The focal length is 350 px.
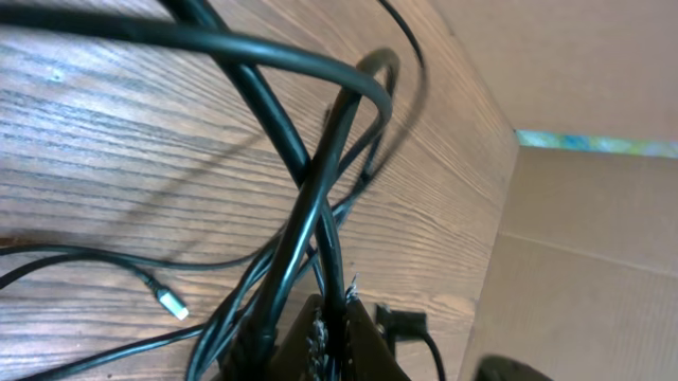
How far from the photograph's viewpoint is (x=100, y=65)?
0.636 ft

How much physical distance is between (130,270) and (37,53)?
0.437 feet

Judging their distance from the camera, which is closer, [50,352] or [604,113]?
[50,352]

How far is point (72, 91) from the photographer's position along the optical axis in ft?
0.612

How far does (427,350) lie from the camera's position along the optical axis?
0.604m

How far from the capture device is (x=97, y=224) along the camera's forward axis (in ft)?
0.675

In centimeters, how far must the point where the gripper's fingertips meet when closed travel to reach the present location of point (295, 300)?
26.0

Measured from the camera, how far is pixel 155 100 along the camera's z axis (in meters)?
0.218

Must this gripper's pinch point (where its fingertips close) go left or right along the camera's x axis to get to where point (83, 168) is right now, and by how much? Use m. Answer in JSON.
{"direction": "left", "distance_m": 0.147}

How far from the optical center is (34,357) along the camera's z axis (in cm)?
19.4

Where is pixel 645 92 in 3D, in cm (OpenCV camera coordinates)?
(43.6, -14.1, 48.6)

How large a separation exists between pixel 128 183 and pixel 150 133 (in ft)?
0.113

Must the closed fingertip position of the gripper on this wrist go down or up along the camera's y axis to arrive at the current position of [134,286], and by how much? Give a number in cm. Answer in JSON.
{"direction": "down", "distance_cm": 3.0}

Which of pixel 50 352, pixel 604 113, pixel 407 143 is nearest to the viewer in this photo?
pixel 50 352

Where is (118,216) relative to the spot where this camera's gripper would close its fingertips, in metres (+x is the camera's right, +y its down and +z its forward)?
(-0.138, -0.018, 0.118)

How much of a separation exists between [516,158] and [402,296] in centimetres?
48.7

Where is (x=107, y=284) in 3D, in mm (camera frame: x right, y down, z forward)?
(-147, 59, 215)

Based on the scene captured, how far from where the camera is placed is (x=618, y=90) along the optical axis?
0.503 meters

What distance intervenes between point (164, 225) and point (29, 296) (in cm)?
7.8

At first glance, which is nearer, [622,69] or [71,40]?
[71,40]

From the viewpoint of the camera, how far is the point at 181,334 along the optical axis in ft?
0.845

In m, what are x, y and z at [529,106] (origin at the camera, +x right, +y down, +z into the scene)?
(0.346, -0.156, 0.628)

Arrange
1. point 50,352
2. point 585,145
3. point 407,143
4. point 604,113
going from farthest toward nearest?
point 585,145
point 604,113
point 407,143
point 50,352

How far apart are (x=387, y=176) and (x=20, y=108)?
33.3 cm

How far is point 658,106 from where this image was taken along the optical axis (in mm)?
511

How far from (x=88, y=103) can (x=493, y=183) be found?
687mm

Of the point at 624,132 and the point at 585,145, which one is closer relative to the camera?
the point at 624,132
